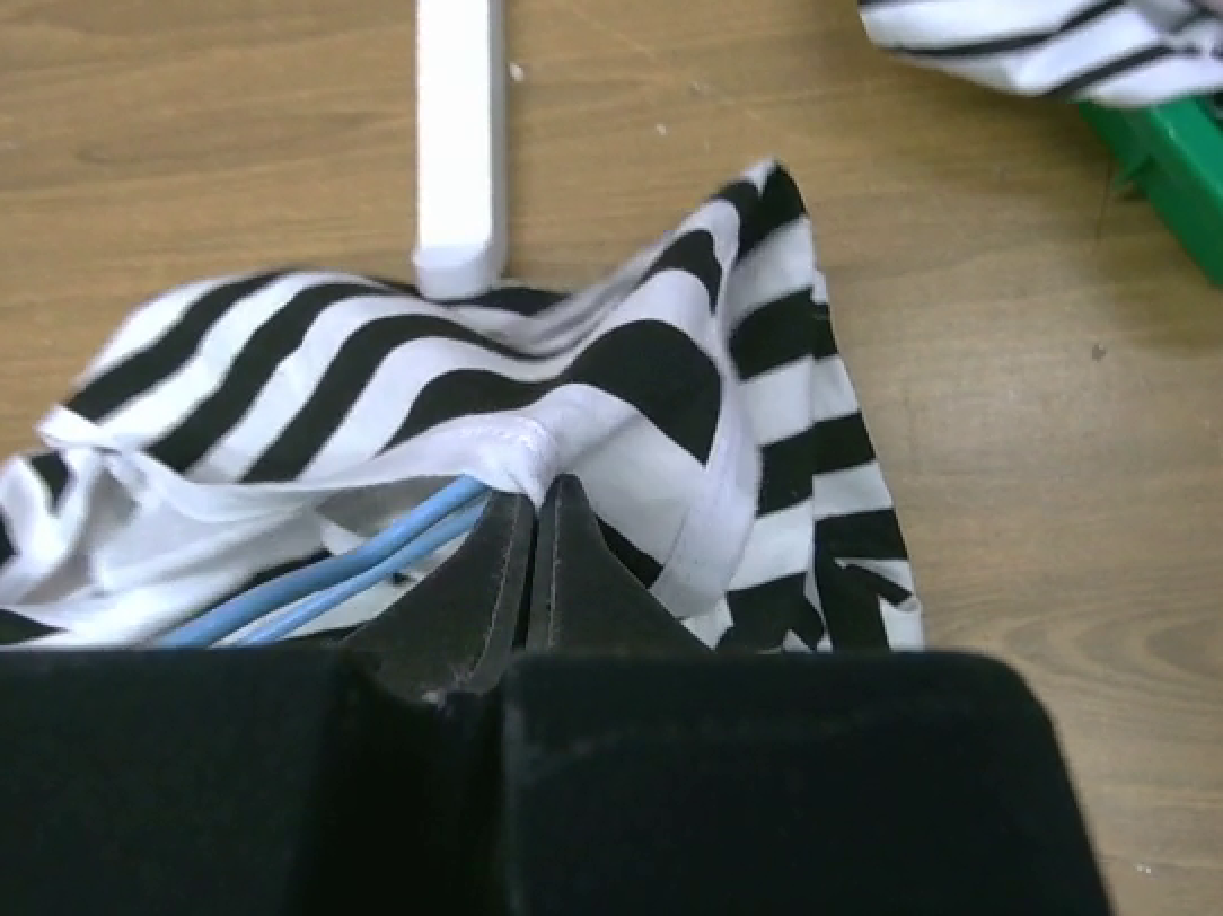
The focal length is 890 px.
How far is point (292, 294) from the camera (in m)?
0.321
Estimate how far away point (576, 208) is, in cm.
34.0
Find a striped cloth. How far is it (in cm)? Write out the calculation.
Pixel: (260, 418)
Edges: (38, 431), (857, 405)
Size in the image = sqrt((857 - 38)^2 + (431 - 405)^2) = 819 px
Physical size: about 30.9 cm
Depth = focal length * physical size / size in the image = 890 * 30.9 / 819 = 33.6 cm
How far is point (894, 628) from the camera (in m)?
0.266
